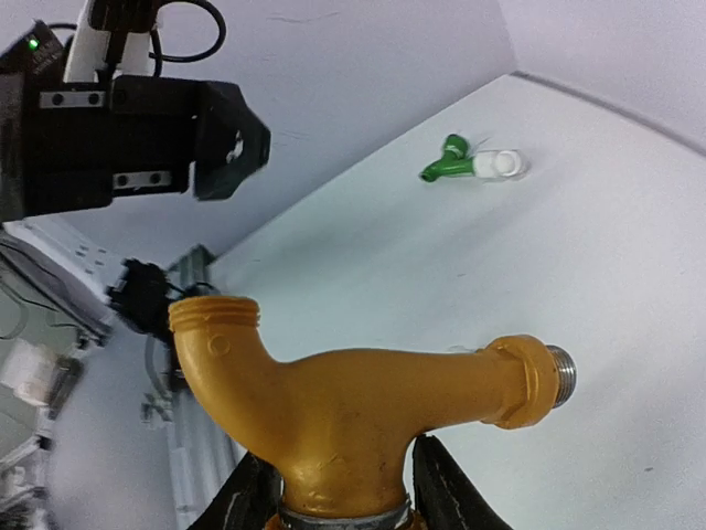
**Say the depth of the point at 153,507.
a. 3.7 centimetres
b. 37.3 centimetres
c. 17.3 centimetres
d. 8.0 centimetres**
b

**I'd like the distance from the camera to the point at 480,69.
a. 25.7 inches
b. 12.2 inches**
a

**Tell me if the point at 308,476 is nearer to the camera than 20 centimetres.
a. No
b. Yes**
b

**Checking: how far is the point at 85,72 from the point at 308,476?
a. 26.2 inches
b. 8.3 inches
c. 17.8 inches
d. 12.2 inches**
b

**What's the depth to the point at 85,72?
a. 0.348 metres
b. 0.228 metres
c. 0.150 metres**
c

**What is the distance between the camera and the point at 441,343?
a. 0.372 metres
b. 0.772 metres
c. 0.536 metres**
a

